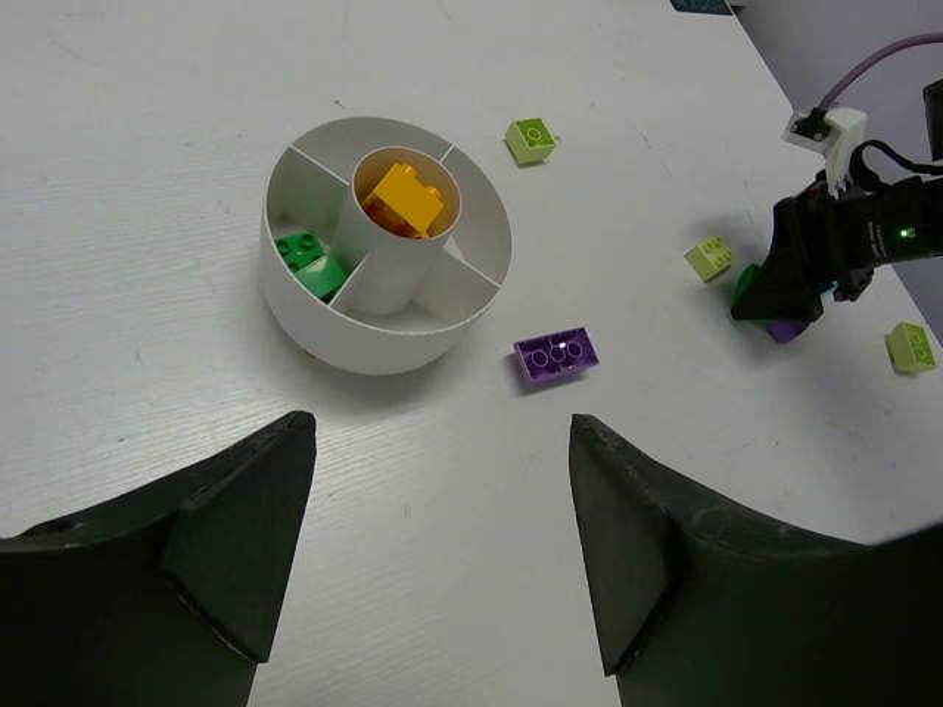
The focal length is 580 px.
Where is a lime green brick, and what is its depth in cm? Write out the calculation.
Location: (908, 342)
Edge pixels: (904, 323), (916, 373)
Size in the image = √((916 - 904)² + (373 - 323)²) = 51 px
Actual size ≈ 5.3 cm
Depth = focal length · actual size / size in the image = 580 · 5.3 / 51 = 60.3 cm
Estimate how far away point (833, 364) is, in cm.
56.8
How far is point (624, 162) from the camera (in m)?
0.57
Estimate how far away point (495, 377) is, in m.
0.43
